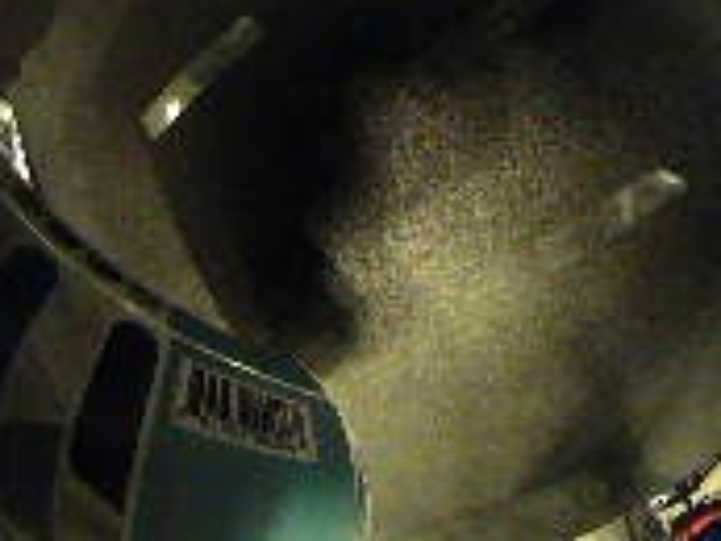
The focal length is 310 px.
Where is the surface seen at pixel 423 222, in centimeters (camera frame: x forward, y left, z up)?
(8.1, -1.6, 1.2)

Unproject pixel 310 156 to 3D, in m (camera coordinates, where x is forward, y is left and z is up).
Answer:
(0.081, 0.014, 0.030)

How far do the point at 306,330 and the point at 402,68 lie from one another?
8.3 centimetres

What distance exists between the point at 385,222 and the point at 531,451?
4.37 inches

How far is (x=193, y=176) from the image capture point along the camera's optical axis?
3.63 inches

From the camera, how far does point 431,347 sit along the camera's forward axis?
97mm

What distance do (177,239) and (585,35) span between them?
141 millimetres

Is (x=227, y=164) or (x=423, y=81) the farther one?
(x=227, y=164)

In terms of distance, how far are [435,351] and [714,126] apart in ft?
0.377

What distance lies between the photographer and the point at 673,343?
81mm

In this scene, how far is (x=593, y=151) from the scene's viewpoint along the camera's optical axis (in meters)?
0.063

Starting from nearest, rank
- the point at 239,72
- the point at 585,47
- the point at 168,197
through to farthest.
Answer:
the point at 585,47 < the point at 239,72 < the point at 168,197

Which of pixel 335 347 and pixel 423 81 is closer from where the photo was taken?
pixel 423 81

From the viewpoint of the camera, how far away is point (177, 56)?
78 mm

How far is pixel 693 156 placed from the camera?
5.5cm

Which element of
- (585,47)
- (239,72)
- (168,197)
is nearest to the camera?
(585,47)

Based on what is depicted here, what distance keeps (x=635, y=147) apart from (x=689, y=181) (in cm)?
2.5

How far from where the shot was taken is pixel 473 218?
7.8cm

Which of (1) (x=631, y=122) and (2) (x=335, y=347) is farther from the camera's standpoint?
(2) (x=335, y=347)

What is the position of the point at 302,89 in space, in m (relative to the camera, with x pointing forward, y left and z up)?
(0.074, 0.017, 0.046)

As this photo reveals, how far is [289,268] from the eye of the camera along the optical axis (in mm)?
96

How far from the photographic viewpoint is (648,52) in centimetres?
4.7
